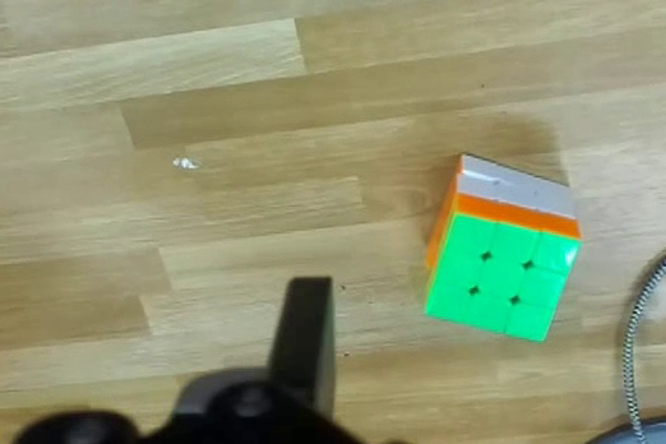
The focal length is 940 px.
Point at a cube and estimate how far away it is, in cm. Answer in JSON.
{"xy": [504, 243], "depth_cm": 39.2}
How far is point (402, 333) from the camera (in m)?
0.48
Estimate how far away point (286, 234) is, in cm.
45.8
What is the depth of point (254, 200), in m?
0.45
